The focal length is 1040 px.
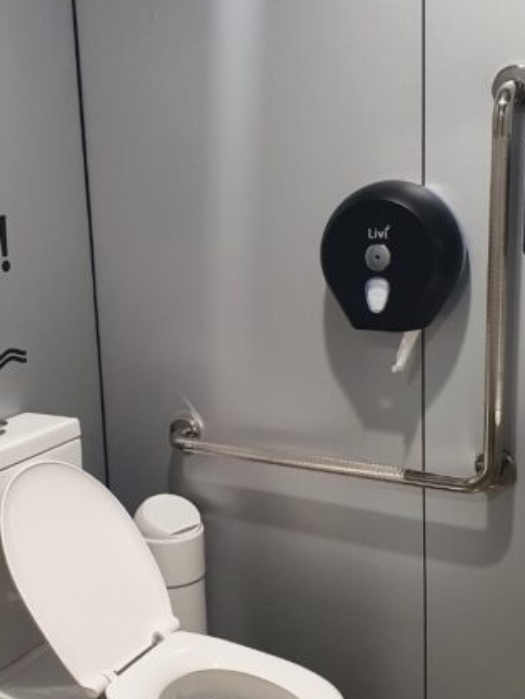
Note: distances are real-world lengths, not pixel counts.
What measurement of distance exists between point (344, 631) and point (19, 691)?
2.44 ft

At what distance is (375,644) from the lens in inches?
91.0

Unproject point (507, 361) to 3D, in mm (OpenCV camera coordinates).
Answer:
(471, 24, 2048)

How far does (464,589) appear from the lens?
7.15 feet

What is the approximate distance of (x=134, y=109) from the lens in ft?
7.83

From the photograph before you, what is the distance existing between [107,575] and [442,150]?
1.09 metres

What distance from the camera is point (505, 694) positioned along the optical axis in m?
2.17

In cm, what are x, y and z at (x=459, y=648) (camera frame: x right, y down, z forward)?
(41, 63, 221)

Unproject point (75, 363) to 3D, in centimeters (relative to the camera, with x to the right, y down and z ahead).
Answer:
(-45, 3, 249)

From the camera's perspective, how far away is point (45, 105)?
235 centimetres

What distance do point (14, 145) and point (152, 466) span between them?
84 cm

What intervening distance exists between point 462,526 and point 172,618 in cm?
63

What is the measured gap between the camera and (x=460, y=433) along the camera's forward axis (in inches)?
84.0

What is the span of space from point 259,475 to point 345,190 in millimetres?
681

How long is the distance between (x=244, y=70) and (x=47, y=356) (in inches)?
31.0

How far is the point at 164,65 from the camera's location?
2.33 meters

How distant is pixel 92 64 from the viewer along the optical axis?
2424mm

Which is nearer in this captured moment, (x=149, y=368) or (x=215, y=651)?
(x=215, y=651)

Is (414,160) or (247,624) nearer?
(414,160)

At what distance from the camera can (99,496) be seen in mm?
2208
